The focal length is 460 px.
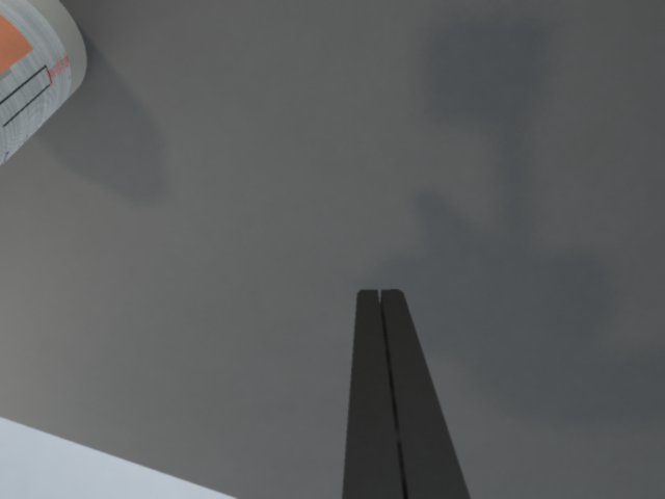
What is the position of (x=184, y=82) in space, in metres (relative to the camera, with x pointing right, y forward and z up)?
(-0.062, 0.192, 0.069)

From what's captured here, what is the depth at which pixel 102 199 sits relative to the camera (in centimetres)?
23.3

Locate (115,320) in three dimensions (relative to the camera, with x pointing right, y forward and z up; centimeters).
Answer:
(-14.1, 30.1, -4.6)

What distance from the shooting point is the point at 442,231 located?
245 mm

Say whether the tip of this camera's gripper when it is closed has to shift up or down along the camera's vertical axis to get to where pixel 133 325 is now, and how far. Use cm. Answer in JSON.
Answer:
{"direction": "down", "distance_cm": 3.9}

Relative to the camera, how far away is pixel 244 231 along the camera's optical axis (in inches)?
9.72

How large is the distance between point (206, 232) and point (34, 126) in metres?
0.101

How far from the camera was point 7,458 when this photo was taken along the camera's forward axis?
89.08 inches

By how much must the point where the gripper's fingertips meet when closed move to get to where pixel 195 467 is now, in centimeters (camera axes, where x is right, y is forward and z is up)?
(-14.7, 34.8, -20.5)

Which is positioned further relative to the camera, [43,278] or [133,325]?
[133,325]

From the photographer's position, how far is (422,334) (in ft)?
1.003

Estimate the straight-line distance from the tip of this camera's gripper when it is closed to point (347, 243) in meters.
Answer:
0.143

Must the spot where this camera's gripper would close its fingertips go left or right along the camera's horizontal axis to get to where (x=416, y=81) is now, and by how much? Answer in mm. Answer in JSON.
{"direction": "right", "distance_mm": 24}

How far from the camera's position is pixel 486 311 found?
0.289 metres

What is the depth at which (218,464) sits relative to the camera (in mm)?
452

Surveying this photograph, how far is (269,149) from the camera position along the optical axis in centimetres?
21.3

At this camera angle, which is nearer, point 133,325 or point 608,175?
point 608,175

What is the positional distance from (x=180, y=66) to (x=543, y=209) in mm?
184

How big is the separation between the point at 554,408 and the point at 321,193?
0.277 metres

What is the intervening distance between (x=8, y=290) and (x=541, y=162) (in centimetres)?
31.0

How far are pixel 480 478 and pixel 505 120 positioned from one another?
0.400m

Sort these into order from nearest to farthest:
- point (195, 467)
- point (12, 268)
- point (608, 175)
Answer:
point (608, 175)
point (12, 268)
point (195, 467)

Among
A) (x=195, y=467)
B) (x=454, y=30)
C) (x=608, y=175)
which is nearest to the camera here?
(x=454, y=30)

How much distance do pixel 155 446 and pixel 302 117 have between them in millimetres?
362

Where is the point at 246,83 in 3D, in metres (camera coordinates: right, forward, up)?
(-0.036, 0.192, 0.069)

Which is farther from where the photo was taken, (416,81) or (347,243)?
(347,243)

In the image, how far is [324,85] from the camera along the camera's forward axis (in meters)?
0.192
